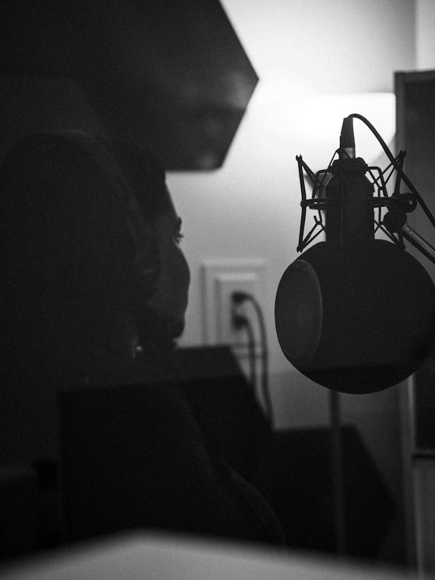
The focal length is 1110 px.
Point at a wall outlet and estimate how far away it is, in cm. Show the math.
Pixel: (222, 298)
Opposite edges: (217, 343), (238, 260)
Apparent span = √((238 − 217)² + (343 − 260)²) = 86 px
Physical span ≈ 12.0 cm
Depth = focal length × physical span / apparent span = 1110 × 12.0 / 86 = 154.9 cm
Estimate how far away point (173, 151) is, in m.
1.585
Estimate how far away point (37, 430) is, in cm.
157.6
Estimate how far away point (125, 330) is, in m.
1.596
